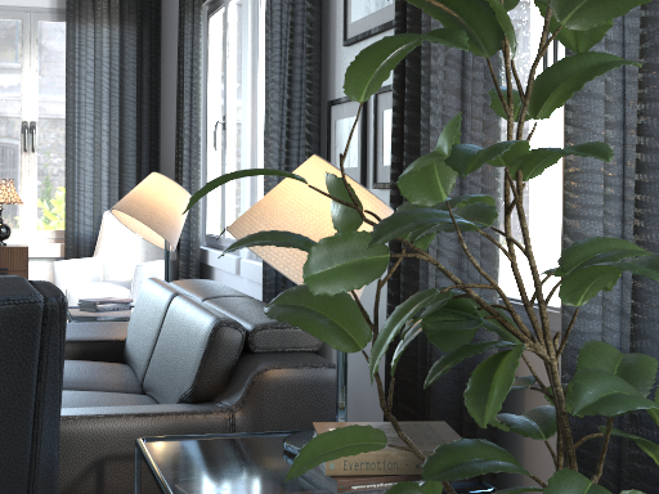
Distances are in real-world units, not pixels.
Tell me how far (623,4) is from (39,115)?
20.4 ft

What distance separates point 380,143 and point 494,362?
2326 millimetres

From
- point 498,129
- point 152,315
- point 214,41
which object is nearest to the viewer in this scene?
point 498,129

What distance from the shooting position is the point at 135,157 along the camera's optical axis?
7.18m

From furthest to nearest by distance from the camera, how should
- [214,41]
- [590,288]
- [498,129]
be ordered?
[214,41] > [498,129] > [590,288]

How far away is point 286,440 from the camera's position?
2383 mm

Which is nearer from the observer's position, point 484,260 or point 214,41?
point 484,260

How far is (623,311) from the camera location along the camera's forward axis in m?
2.08

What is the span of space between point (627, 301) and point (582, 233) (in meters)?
0.19

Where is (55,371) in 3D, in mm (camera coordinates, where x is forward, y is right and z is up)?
(1684, -404, -183)

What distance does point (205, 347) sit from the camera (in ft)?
9.39

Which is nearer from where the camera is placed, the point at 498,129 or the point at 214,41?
the point at 498,129

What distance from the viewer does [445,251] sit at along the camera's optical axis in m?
2.77

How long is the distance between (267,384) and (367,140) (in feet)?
4.46

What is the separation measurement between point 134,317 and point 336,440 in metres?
2.67

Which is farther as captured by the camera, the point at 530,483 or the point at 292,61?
the point at 292,61

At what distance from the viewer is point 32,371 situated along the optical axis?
5.39 ft

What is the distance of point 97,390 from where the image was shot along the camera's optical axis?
3533 mm

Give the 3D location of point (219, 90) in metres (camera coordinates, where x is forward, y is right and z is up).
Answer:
(6.71, -0.65, 0.93)

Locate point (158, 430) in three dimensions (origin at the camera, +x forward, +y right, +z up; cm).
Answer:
(261, -39, -42)

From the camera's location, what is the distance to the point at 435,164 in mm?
1294

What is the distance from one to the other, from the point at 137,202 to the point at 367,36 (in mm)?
1402

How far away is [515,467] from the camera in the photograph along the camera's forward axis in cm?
142
